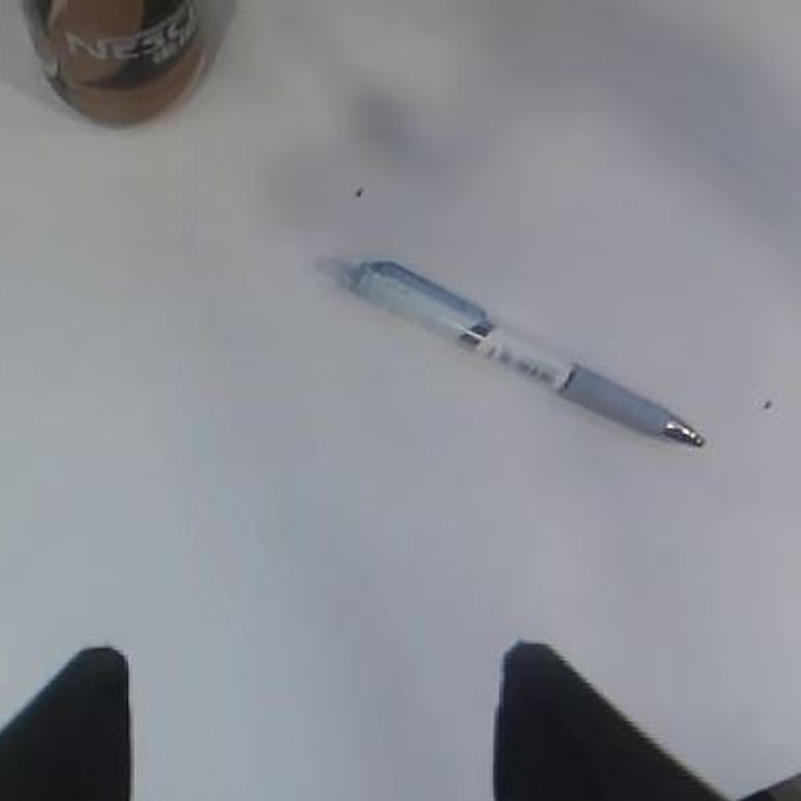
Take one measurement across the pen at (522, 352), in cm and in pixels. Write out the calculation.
Physical size ≈ 14.7 cm
Opposite edges: (340, 261), (704, 443)
Size in pixels = √((704 − 340)² + (443 − 261)²) = 407 px
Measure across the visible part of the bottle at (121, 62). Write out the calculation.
Physical size ≈ 5.1 cm
Opposite edges: (43, 62), (202, 62)
Size in pixels = 202 − 43 = 159 px
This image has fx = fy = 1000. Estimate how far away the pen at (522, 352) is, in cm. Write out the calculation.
Depth = focal length × physical size / size in pixels = 1000 × 14.7 / 407 = 36.1 cm
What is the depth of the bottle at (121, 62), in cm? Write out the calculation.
Depth = focal length × physical size / size in pixels = 1000 × 5.1 / 159 = 32.1 cm
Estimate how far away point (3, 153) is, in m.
0.351
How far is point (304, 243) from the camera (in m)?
0.359
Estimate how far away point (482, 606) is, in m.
0.356
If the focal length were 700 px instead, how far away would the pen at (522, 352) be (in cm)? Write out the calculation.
Depth = focal length × physical size / size in pixels = 700 × 14.7 / 407 = 25.3 cm
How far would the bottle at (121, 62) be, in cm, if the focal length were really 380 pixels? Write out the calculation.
Depth = focal length × physical size / size in pixels = 380 × 5.1 / 159 = 12.2 cm
